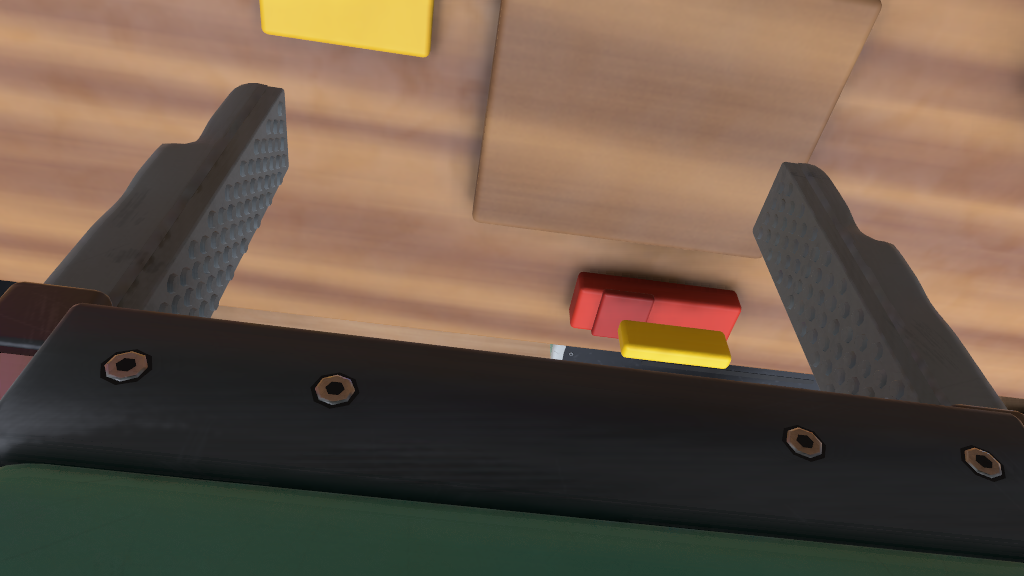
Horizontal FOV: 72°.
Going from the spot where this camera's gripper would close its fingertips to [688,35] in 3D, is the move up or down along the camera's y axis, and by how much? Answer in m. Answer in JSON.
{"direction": "up", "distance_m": 0.081}

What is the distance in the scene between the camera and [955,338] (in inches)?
4.61

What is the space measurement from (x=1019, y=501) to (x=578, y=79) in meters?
0.271

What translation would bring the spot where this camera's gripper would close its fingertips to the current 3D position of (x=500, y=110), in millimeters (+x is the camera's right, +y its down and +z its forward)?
(-10, -54, 167)

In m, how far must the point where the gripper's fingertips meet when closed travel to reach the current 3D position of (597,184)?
0.197

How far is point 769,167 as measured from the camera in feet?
1.137

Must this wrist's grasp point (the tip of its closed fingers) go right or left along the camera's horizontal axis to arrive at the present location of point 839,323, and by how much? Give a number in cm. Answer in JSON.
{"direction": "right", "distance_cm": 5.5}

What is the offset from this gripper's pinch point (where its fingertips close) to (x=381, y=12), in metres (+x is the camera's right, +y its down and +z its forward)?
(-0.062, -0.093, 0.148)

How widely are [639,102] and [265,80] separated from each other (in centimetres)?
17.8

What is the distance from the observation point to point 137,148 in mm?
364

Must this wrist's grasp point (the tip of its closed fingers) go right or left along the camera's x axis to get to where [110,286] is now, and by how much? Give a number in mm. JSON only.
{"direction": "left", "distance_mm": 60}

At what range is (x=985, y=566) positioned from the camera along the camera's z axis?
2.68 inches

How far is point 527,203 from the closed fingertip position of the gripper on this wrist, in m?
0.200

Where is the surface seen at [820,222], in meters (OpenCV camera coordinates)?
(0.062, -0.013, 0.141)

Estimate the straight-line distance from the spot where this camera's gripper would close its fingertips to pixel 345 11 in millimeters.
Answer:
191

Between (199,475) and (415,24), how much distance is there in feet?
0.929

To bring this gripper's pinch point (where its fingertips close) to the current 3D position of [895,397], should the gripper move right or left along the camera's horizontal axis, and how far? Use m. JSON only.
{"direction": "right", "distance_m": 0.054}

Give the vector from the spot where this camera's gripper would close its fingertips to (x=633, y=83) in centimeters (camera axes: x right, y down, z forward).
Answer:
(5.0, -6.4, 15.7)

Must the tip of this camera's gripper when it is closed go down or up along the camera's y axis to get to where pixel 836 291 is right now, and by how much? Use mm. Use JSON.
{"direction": "down", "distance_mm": 29}

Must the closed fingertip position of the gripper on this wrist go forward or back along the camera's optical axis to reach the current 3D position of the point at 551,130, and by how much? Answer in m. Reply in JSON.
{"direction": "forward", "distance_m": 0.173}
